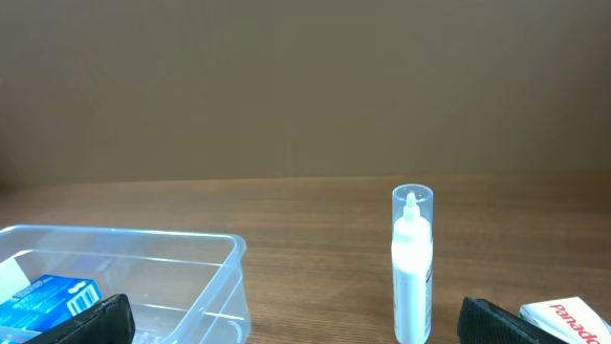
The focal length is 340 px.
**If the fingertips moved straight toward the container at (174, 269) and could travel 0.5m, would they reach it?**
yes

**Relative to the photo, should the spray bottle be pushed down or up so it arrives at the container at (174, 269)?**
down

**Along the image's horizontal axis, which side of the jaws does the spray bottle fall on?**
right

